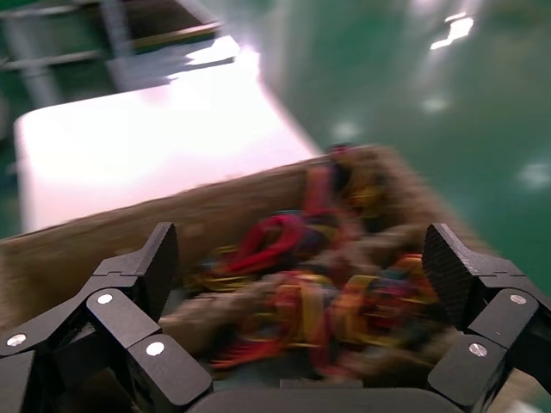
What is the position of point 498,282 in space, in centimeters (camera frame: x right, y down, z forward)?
(6.3, 2.2, 10.5)

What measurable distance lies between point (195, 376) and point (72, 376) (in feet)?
0.134

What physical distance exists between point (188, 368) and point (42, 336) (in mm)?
37

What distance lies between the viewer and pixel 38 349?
0.083 meters

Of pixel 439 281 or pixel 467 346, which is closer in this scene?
pixel 467 346

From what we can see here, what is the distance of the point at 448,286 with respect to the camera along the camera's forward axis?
125mm

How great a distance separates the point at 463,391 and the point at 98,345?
8.5 centimetres

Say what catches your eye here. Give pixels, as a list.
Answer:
- blurred bundles (313, 292)

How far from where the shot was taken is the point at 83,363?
9.4 centimetres

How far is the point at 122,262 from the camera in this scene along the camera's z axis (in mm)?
117

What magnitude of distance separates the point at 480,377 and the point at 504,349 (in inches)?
0.46

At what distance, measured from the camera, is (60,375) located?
90mm

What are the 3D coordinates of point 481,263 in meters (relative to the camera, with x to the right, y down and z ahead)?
(0.063, 0.018, 0.114)

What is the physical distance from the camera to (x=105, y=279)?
10.9 centimetres

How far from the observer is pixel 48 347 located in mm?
85

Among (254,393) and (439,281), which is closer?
(254,393)

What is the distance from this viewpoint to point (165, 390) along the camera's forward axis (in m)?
0.070
